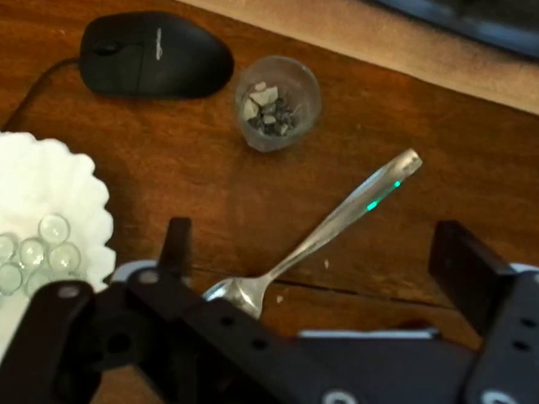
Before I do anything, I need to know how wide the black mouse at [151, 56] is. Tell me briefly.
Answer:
Approximately 59 mm.
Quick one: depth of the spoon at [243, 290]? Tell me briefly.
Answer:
287 mm, roughly.
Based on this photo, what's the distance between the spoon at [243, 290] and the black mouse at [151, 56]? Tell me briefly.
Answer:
Around 165 mm, point to point.
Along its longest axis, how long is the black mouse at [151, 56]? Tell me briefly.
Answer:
Estimated 105 mm.
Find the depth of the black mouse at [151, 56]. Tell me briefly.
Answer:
Depth: 296 mm.
